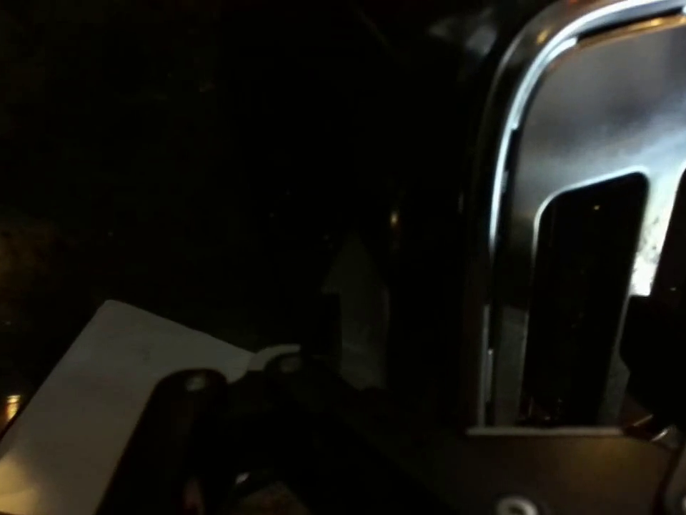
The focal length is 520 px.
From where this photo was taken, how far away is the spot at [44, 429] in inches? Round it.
12 inches

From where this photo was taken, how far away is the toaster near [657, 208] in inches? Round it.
6 inches

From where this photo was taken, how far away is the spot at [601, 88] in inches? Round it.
5 inches

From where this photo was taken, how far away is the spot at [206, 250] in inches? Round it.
12 inches

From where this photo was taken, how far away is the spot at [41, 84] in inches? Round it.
9 inches

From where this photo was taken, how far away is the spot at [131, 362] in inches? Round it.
12 inches

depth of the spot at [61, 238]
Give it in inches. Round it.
11 inches

